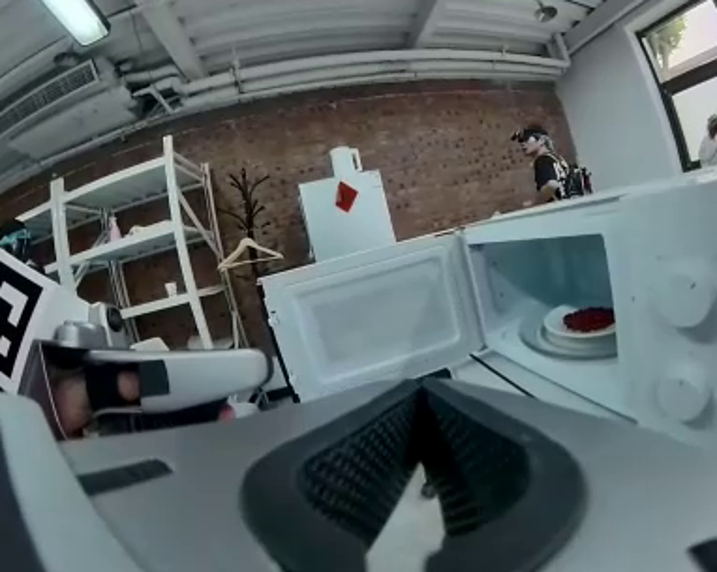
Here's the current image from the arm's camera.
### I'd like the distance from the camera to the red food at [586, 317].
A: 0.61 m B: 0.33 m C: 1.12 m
B

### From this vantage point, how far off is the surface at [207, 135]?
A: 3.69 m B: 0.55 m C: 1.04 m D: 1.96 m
D

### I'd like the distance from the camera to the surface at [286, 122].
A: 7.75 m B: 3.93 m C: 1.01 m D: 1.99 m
D

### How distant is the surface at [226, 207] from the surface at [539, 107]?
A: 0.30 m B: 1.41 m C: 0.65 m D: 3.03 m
D

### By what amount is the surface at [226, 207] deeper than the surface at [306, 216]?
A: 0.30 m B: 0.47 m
B

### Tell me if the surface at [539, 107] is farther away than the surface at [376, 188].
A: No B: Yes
B

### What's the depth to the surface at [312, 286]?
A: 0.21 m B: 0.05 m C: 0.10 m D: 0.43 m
D

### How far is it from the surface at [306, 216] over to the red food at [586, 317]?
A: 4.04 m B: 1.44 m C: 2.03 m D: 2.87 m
B

